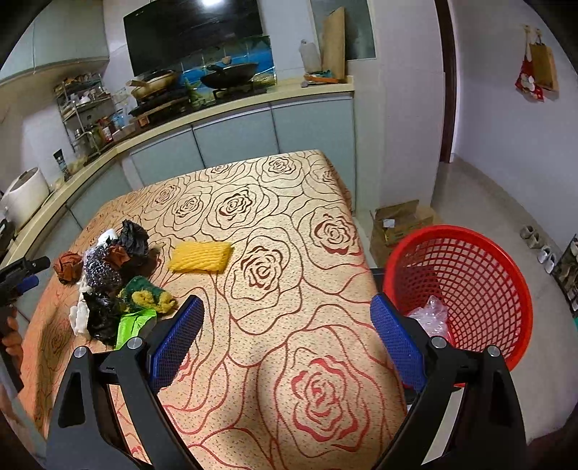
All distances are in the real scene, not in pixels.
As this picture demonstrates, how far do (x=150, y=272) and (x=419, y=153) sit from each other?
1.00m

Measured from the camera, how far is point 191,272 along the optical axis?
25.0cm

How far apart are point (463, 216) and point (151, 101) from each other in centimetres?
200.1

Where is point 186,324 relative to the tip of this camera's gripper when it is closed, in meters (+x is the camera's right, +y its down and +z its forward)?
(-0.048, 0.004, -0.039)

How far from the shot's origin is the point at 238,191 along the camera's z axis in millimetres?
378

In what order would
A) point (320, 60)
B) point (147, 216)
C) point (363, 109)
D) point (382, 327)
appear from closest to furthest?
point (382, 327) < point (147, 216) < point (363, 109) < point (320, 60)

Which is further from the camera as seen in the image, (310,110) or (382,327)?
(310,110)

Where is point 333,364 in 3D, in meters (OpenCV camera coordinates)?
(0.037, 0.100, 0.151)

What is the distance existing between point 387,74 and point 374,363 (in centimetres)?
83.4

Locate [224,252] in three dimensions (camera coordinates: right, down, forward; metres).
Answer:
(-0.072, 0.017, 0.251)

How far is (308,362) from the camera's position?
0.16 metres

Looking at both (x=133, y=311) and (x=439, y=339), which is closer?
(x=439, y=339)

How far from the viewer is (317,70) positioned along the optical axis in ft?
3.55

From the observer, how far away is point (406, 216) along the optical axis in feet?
3.07

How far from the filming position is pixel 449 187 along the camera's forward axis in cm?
141.9

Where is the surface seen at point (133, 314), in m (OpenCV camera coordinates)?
(-0.166, 0.083, 0.188)

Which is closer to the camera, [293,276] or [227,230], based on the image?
[293,276]

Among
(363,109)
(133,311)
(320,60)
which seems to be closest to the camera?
(133,311)

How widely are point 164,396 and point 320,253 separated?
21.9 cm

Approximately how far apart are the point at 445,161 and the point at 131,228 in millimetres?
2481

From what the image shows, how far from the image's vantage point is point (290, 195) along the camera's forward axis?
33.8 cm

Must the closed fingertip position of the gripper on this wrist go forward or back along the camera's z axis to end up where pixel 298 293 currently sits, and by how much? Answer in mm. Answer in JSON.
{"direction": "forward", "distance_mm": 79}

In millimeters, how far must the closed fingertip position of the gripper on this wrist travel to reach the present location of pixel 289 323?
69

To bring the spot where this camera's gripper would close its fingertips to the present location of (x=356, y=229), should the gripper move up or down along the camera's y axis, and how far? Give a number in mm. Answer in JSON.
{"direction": "up", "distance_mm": 46}

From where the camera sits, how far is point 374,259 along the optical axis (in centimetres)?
104.5

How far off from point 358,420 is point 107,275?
306 mm

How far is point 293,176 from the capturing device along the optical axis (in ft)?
1.27
